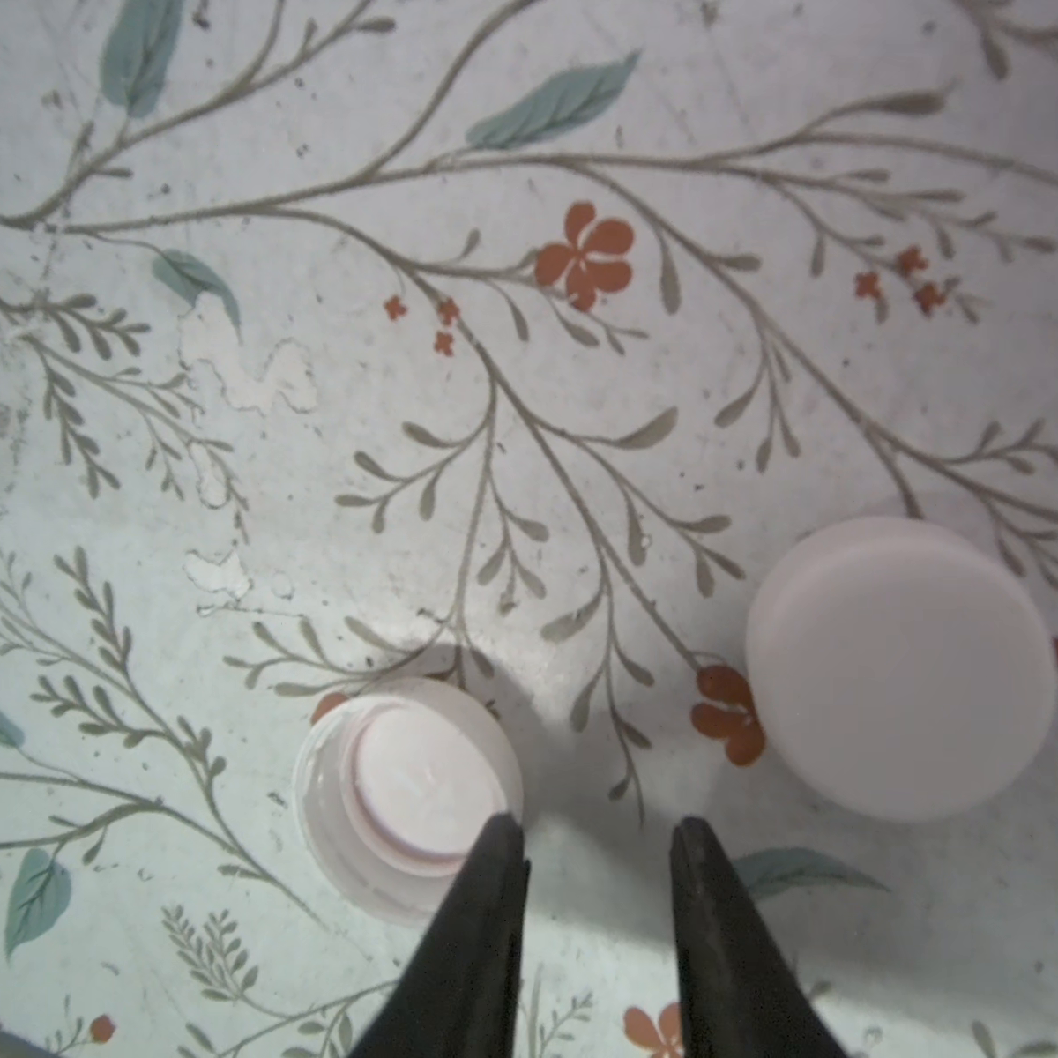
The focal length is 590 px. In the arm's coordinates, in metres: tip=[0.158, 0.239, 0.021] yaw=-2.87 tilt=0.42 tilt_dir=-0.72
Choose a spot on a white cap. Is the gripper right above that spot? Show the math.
White cap: at (900, 663)
Spot straight below the gripper: (615, 815)
Offset right in the picture ~ 0.043 m
Offset up in the picture ~ 0.033 m
Picture right, in the arm's axes = (cos(yaw), sin(yaw)) = (cos(-2.87), sin(-2.87)) = (-0.963, -0.268)
Picture up, in the arm's axes = (-sin(yaw), cos(yaw)) = (0.268, -0.963)
Move = offset right * picture right + offset up * picture up = 0.043 * (-0.963, -0.268) + 0.033 * (0.268, -0.963) = (-0.033, -0.043) m
New position = tip + move = (0.158, 0.239) + (-0.033, -0.043) = (0.125, 0.196) m
Distance to move = sqrt((-0.033)**2 + (-0.043)**2) = 0.054 m
Lined up (within 0.02 m)? 0.054 >= 0.02, so no
